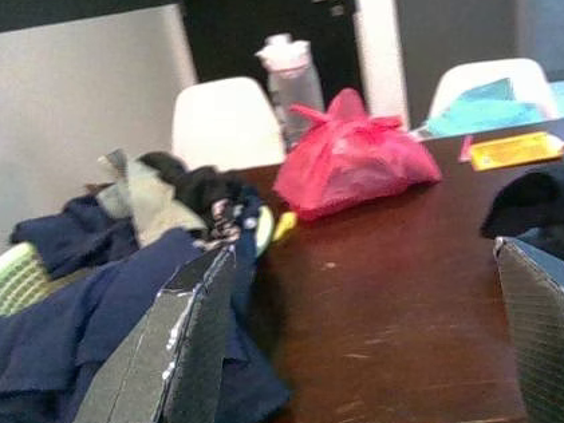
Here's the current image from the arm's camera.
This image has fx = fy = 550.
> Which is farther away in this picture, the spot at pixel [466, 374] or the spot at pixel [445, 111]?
spot at pixel [445, 111]
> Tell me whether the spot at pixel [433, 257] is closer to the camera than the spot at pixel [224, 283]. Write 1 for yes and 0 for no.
0
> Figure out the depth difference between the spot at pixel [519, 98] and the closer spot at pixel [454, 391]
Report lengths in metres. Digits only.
0.867
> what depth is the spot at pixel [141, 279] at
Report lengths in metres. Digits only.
0.443
